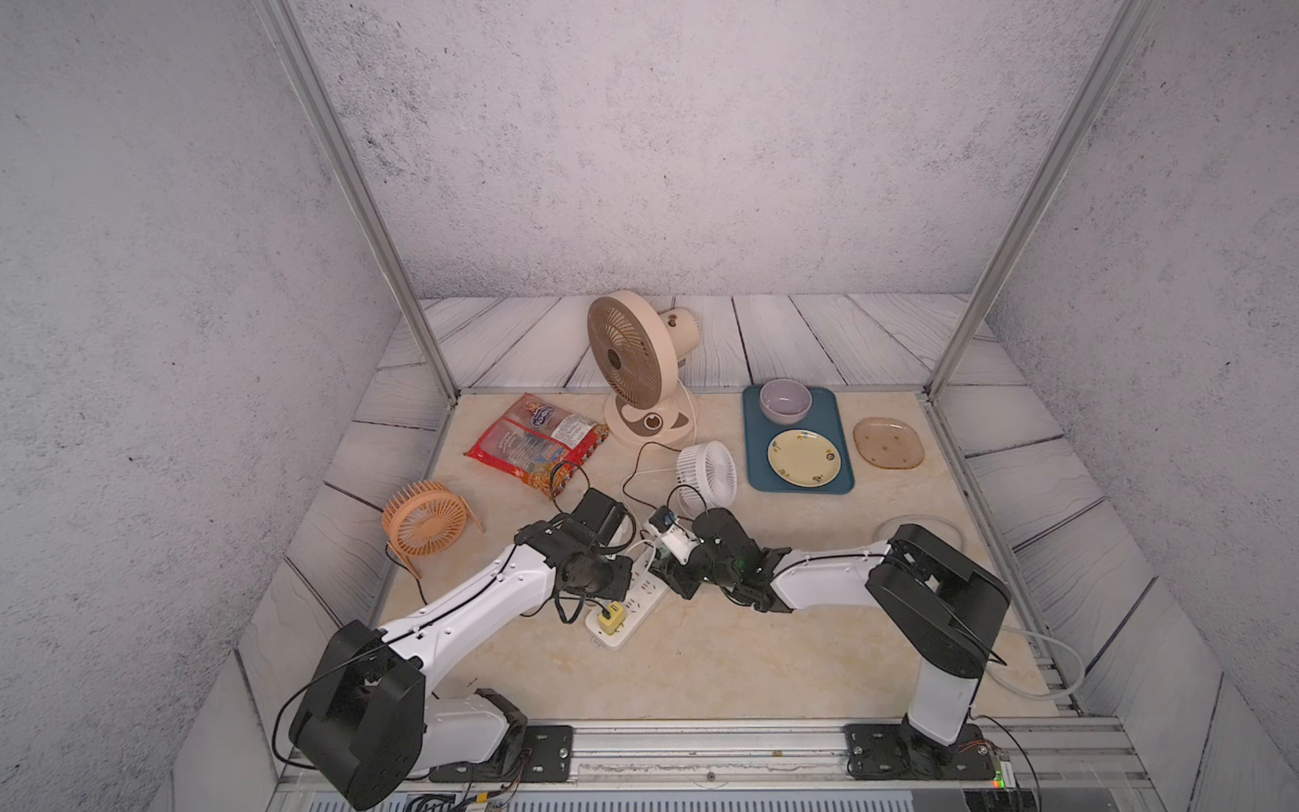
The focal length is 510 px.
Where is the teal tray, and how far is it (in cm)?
(823, 415), 116.4 cm
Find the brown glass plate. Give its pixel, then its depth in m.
(888, 444), 1.127 m
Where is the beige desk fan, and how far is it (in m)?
(636, 349), 0.935 m
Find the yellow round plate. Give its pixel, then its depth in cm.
(798, 456), 109.4 cm
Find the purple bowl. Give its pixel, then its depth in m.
(785, 400), 1.165 m
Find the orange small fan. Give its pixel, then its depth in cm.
(422, 517), 88.9 cm
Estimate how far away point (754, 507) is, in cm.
102.9
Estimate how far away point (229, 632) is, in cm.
63.5
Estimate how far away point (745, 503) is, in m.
1.032
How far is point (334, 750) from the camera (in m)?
0.416
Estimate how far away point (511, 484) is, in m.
1.054
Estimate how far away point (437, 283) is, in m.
1.048
